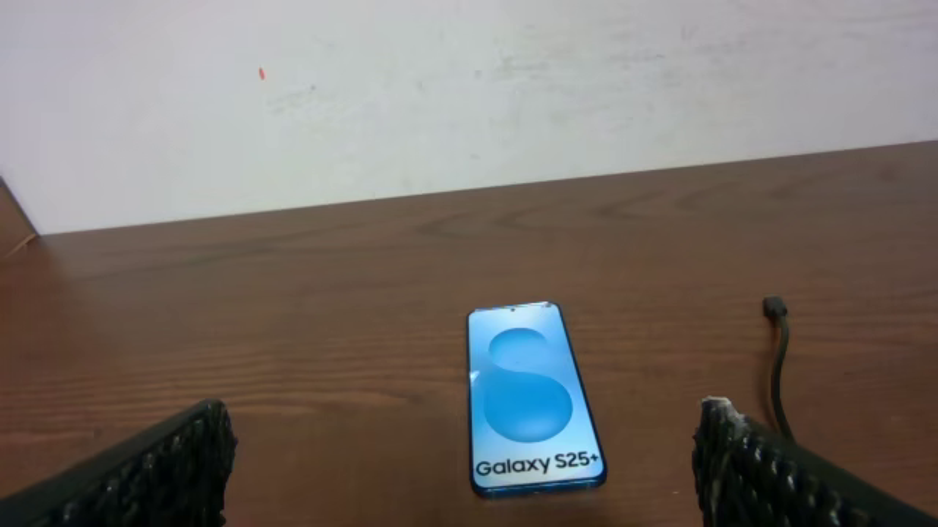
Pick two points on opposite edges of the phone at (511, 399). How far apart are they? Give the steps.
Actual size ≈ 7.2 cm
Endpoints: (470, 404), (584, 392)
Apparent size = √((584 − 470)² + (404 − 392)²) = 115 px
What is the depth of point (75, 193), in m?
0.594
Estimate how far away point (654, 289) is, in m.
0.402
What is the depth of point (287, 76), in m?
0.536
